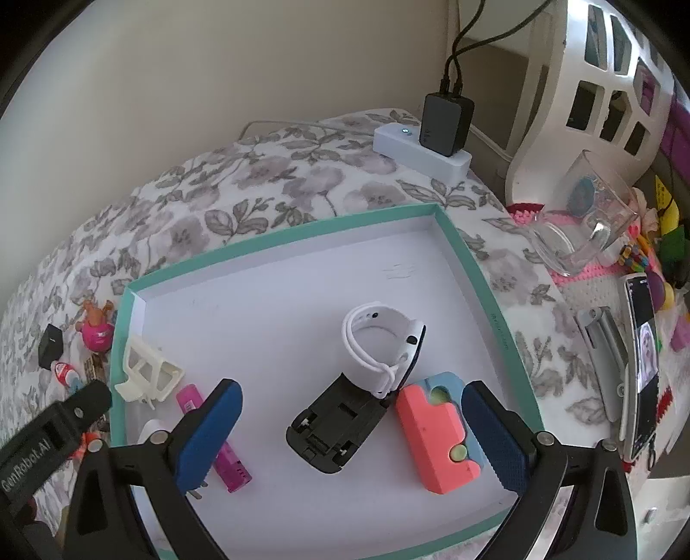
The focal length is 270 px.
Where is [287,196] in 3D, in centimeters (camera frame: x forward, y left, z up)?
(26.0, 6.6, 11.4)

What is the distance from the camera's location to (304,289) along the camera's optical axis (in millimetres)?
202

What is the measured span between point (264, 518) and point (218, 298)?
0.173 m

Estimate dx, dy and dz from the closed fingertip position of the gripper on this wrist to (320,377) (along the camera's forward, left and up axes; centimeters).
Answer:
(4.1, 2.0, -1.2)

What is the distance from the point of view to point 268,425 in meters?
0.155

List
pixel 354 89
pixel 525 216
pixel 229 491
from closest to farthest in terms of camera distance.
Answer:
pixel 229 491
pixel 525 216
pixel 354 89

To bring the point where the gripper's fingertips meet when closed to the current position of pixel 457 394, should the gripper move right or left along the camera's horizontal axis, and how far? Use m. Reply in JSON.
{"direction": "right", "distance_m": 0.063}

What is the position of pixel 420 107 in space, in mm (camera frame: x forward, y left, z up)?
(394, -135, 375)

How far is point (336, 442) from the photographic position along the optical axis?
12.7cm

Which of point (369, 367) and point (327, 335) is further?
point (327, 335)

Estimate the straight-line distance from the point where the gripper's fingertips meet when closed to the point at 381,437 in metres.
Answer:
0.054

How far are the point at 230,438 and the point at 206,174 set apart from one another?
33.5cm

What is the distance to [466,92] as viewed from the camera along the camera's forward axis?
326 millimetres

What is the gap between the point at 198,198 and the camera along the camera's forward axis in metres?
0.276

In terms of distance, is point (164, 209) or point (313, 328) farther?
point (164, 209)

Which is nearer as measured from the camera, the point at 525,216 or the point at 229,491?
the point at 229,491

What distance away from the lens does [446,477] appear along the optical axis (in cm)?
11.7

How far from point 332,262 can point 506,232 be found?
0.175 m

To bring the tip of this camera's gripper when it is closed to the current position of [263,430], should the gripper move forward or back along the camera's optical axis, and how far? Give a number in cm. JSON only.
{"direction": "forward", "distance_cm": 2.5}

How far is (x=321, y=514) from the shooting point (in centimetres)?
12.7

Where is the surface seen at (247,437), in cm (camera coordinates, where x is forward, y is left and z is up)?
(15.2, 6.8, -8.9)

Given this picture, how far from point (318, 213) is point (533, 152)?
0.793 ft

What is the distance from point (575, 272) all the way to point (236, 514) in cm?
37.6

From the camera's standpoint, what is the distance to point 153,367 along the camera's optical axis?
0.145 meters

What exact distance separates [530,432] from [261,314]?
0.184 m

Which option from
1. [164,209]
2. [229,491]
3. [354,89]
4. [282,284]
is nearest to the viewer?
[229,491]

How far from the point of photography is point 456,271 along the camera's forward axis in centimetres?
19.7
